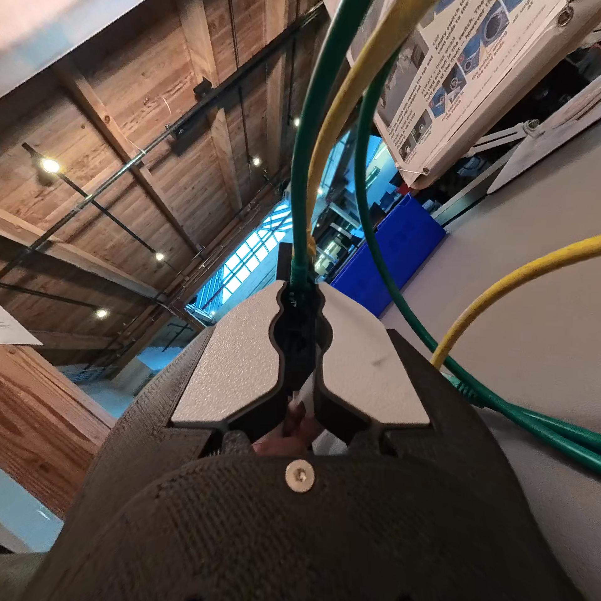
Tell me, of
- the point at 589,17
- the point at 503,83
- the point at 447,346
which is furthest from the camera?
the point at 503,83

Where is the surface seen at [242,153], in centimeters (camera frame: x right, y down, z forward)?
(-106.5, -270.9, 464.8)

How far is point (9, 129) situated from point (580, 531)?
3315 mm

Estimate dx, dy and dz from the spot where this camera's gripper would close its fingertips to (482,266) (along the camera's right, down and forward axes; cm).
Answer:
(19.3, -2.8, 12.2)

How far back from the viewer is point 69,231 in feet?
9.505

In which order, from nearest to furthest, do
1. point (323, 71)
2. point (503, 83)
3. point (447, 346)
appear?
point (323, 71), point (447, 346), point (503, 83)

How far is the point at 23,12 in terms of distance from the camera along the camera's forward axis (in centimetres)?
114.1

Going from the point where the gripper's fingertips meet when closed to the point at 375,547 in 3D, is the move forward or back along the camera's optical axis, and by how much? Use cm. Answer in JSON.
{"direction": "back", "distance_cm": 10.3}

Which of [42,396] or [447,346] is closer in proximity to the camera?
[447,346]

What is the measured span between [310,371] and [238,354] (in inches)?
3.39

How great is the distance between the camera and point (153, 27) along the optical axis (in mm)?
2273

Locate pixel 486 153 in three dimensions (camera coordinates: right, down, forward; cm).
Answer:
(125.5, -99.3, 170.4)

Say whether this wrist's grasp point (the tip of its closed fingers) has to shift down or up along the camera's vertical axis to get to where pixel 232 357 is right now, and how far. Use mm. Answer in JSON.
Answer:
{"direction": "down", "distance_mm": 27}

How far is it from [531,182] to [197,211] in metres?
5.125

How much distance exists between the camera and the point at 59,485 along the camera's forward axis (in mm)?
666

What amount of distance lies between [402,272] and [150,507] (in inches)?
18.88

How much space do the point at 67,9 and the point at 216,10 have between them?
7.312 feet

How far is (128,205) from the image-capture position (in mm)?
3338

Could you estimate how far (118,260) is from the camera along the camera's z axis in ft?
12.633

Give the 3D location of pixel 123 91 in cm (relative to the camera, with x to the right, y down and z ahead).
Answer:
(-169.9, -199.9, 241.5)

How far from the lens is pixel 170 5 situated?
2265mm

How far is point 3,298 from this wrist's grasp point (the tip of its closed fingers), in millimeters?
4211

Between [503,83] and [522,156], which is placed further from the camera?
[522,156]

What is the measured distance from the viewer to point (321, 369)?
7.8 cm

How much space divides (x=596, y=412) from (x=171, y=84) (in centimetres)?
387.9

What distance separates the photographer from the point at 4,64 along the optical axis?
1086mm
